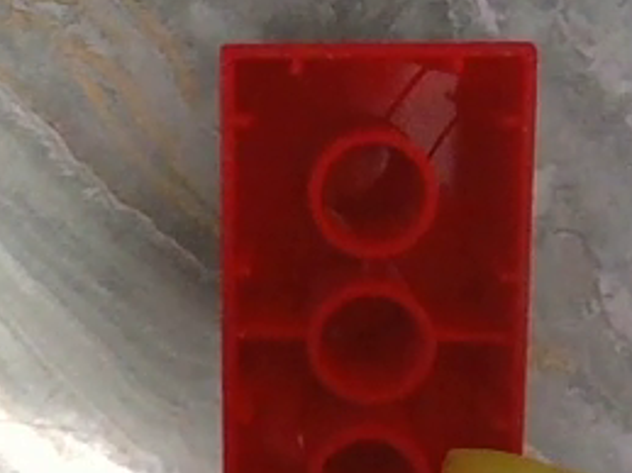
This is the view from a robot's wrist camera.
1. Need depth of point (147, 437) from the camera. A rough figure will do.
13 centimeters
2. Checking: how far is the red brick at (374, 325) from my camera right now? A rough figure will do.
11 centimeters
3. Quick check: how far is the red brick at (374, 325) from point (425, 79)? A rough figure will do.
3 centimeters
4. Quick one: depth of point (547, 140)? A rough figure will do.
12 centimeters
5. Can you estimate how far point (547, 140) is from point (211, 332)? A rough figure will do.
5 centimeters
